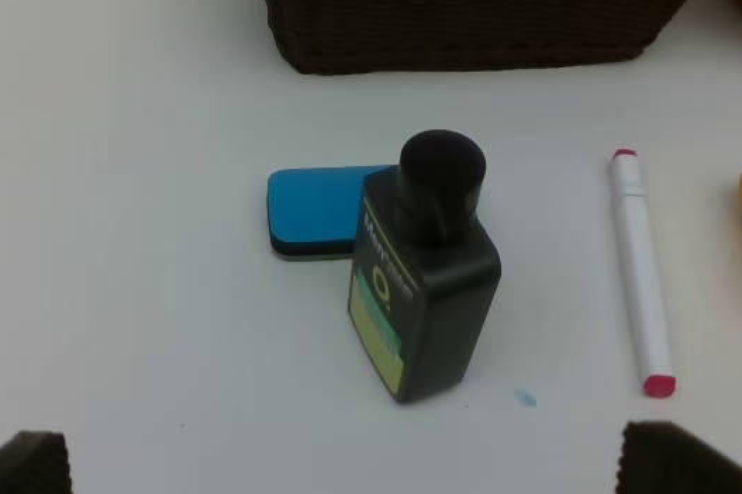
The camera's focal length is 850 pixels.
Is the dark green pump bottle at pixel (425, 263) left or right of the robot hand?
Right for the dark green pump bottle at pixel (425, 263).
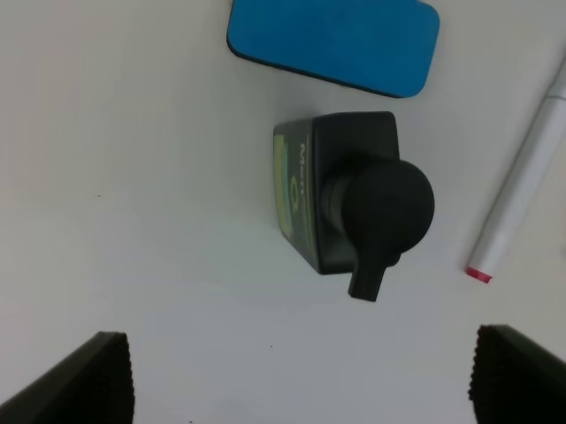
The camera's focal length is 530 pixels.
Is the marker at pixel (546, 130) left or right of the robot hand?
Right for the marker at pixel (546, 130).
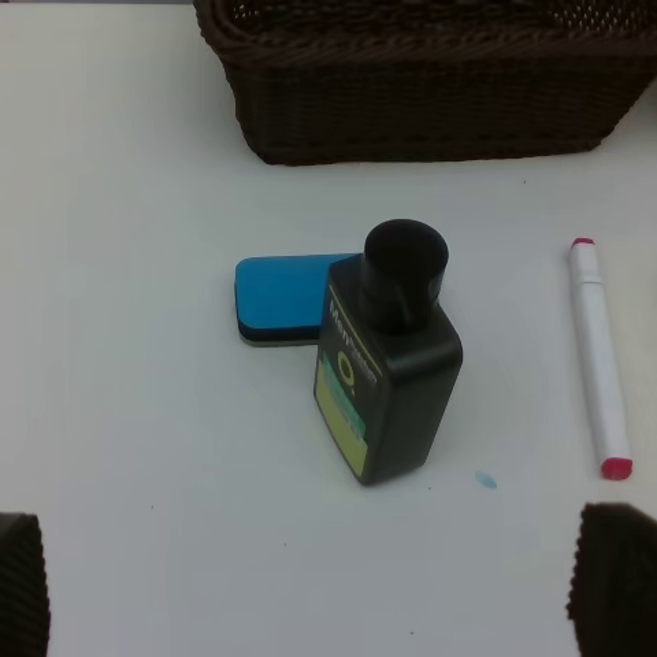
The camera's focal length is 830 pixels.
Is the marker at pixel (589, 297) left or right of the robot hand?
Right for the marker at pixel (589, 297).
